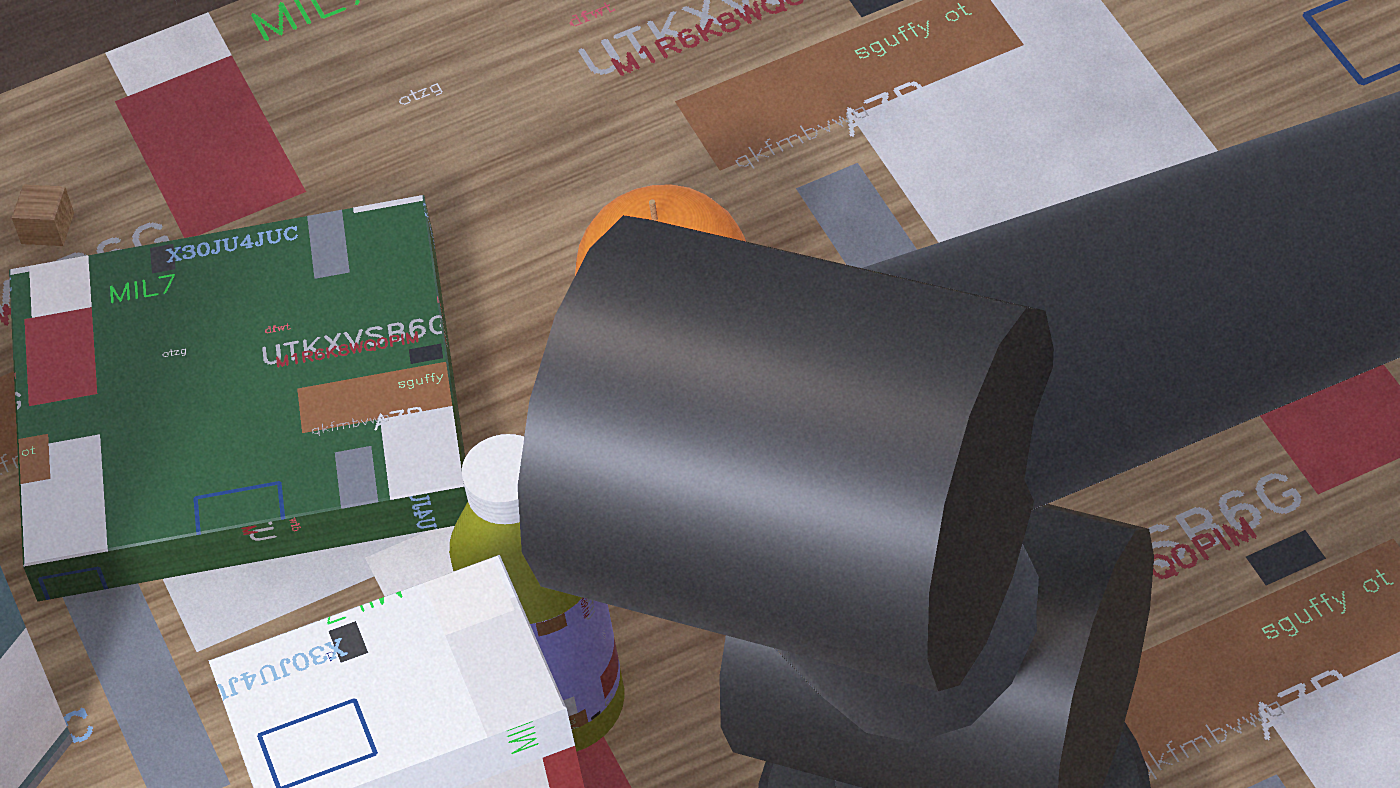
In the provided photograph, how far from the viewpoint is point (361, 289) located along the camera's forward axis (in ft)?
5.03

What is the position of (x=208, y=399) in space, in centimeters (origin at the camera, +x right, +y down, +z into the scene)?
(-19.7, 0.2, 150.5)

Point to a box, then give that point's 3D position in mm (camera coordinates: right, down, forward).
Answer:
(233, 398), at (-187, 2, 1504)

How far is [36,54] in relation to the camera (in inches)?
107.58

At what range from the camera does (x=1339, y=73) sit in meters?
1.59

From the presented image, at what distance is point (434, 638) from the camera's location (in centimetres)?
124.1

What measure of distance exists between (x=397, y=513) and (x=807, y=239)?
0.710 ft

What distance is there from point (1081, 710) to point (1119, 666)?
0.05 metres

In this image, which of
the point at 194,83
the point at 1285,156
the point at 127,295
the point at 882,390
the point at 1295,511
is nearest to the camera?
the point at 882,390

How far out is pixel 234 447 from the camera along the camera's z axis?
1.49m

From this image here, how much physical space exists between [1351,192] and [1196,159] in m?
0.05

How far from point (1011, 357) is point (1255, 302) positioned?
0.14 meters

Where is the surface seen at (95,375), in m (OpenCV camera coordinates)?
(-0.245, -0.007, 1.518)

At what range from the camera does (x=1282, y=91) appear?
158.6 cm

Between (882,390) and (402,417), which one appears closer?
(882,390)

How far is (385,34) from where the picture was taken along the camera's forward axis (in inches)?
65.28

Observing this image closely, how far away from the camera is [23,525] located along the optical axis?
147.4 centimetres

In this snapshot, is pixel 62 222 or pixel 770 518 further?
pixel 62 222
